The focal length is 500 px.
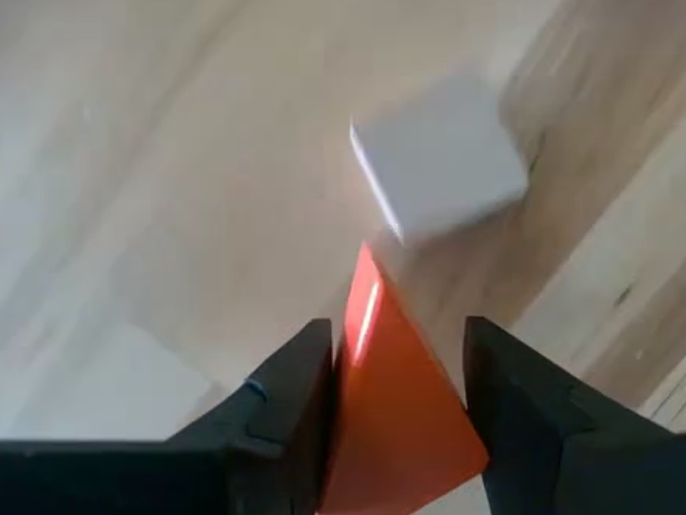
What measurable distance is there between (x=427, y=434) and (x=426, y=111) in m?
0.062

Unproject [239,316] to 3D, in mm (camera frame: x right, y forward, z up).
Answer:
(-28, 135, -16)

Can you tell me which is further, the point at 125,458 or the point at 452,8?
the point at 452,8

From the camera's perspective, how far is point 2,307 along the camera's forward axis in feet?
0.445

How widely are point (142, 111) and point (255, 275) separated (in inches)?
2.01

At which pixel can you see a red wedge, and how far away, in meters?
(386, 393), 0.084 meters

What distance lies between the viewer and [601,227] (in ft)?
0.426

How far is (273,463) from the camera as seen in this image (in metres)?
0.061

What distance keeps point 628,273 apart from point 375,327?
8.6 cm

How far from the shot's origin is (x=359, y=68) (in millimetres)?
127

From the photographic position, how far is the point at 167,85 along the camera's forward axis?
12.8 cm

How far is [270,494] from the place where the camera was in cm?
6.1

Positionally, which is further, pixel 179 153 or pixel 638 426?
pixel 179 153

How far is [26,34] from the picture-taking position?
12.8 centimetres

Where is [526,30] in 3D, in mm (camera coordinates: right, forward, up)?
(46, 125, 58)

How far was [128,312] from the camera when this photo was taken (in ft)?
0.443

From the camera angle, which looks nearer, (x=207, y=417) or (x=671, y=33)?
(x=207, y=417)

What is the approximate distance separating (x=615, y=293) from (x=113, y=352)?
137 millimetres
